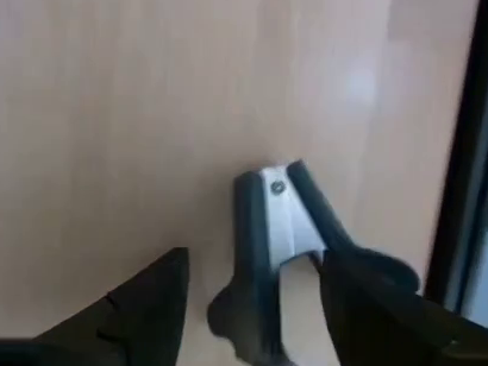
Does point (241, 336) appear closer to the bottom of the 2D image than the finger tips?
yes
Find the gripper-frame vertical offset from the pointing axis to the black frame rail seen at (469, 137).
up by 2.6 cm
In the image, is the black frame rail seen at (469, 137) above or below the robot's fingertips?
above
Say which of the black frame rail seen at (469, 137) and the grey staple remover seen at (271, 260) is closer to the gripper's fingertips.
the grey staple remover
